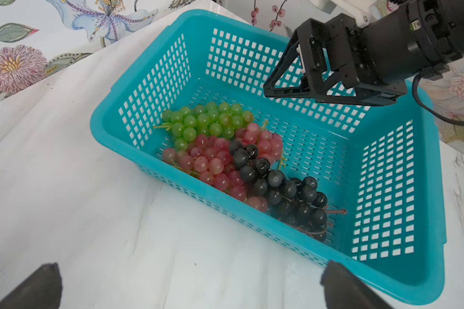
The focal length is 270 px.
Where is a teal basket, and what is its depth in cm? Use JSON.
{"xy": [369, 152], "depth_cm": 37.7}
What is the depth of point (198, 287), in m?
0.30
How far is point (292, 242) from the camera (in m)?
0.23
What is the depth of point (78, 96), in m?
0.45
